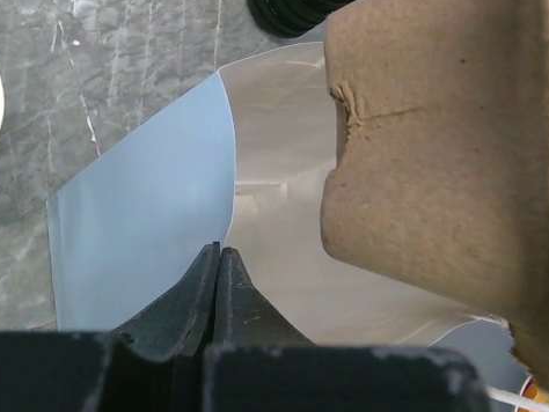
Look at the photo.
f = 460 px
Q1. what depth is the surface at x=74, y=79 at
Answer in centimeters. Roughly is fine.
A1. The depth is 38 centimeters.

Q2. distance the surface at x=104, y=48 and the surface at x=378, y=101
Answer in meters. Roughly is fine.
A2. approx 0.36 meters

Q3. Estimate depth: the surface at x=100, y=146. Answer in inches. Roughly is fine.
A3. It's about 15 inches away.

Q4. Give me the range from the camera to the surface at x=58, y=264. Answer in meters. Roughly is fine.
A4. Maybe 0.33 meters.

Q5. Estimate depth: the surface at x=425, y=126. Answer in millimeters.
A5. Maybe 93 millimeters.

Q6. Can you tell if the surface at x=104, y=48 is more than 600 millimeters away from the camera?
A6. No.

